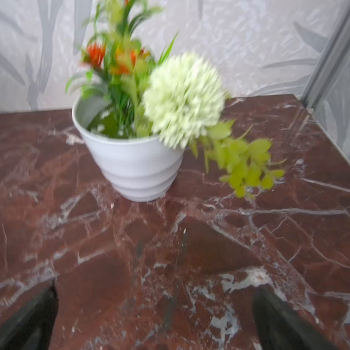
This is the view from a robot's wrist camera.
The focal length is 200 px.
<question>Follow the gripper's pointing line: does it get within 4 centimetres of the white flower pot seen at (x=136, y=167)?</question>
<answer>Yes.</answer>
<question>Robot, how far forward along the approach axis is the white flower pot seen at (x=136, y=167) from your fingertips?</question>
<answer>12.5 centimetres.</answer>
